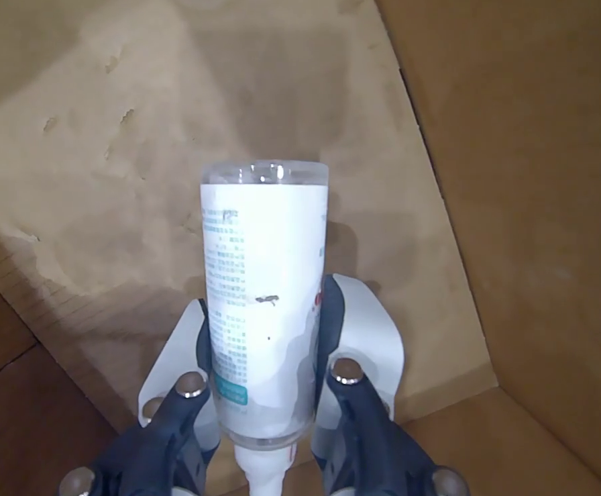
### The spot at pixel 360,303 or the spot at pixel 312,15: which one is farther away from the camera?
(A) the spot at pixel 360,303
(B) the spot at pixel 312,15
B

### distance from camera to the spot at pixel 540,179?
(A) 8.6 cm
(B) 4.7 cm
A

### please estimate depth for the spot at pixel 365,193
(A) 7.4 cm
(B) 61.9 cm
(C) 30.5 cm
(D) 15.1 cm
D

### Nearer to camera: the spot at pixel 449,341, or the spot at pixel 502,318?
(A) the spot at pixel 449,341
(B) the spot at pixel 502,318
B

